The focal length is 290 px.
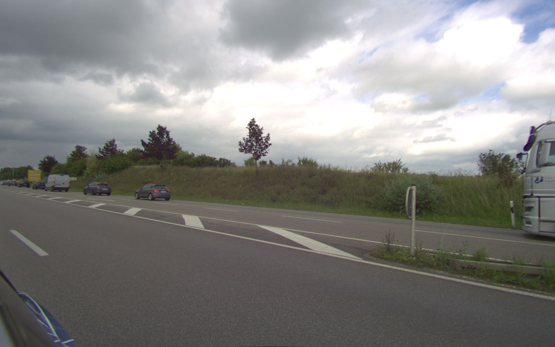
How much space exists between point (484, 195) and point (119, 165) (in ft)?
185

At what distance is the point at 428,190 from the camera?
16441 millimetres

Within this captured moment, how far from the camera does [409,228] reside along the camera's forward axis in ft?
34.2

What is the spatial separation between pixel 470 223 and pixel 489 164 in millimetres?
12628

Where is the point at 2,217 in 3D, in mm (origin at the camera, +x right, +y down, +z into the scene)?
(-10667, 1714, 11371)

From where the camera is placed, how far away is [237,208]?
1812 cm

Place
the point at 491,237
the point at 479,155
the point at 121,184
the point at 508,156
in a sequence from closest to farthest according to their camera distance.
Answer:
1. the point at 491,237
2. the point at 508,156
3. the point at 479,155
4. the point at 121,184

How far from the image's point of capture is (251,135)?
2853 cm

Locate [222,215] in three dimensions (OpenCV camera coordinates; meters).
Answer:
(-2.26, 1.87, 12.87)

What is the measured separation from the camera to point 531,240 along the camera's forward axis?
27.1 feet

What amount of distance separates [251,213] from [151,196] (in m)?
12.7

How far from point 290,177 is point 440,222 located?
1483cm

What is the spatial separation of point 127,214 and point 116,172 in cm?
5049

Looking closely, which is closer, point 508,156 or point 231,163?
point 508,156

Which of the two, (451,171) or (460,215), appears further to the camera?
(451,171)

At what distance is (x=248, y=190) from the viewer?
87.6ft

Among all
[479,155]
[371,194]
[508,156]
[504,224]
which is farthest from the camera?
[479,155]

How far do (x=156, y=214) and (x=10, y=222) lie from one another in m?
4.85

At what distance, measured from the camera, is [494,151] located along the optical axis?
21.9m

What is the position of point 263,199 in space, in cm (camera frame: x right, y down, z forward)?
(-81, 226, 2453)

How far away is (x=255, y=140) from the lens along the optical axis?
2938 centimetres

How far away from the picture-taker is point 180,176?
128ft

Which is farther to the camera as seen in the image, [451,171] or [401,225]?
[451,171]
